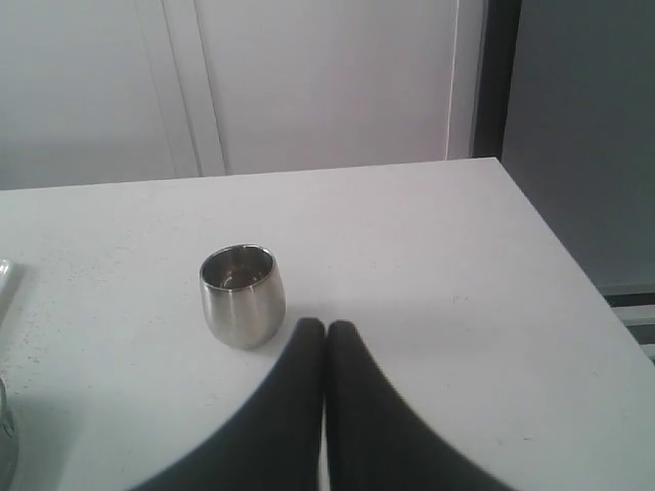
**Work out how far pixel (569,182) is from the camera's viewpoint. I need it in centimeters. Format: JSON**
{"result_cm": 114.3}

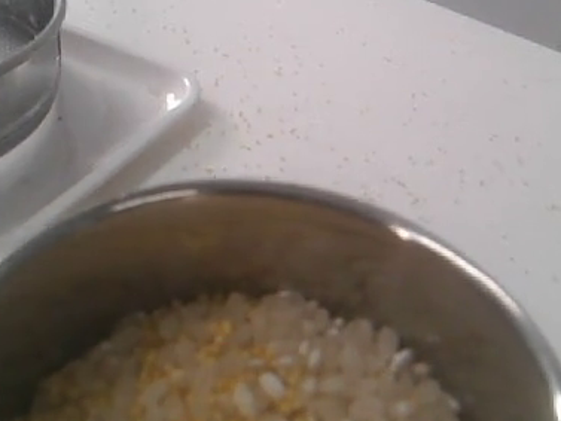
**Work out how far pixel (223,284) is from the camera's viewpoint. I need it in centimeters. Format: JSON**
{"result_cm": 10.7}

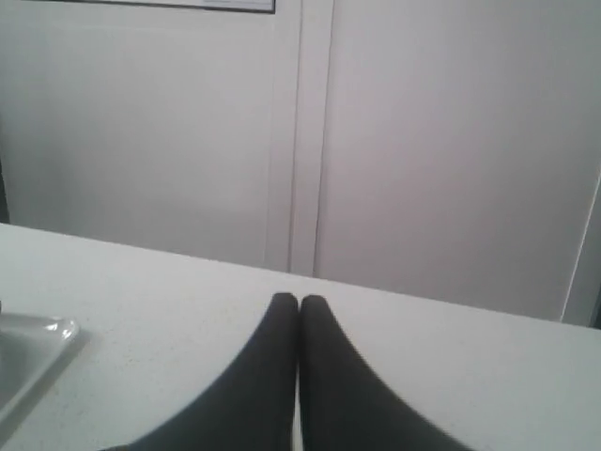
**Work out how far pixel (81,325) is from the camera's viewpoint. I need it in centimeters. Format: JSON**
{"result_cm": 51.0}

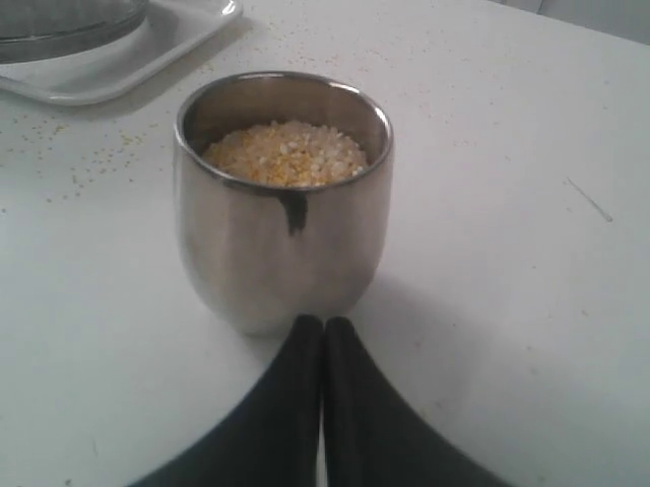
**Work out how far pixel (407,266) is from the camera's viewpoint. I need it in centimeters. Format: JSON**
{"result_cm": 22.1}

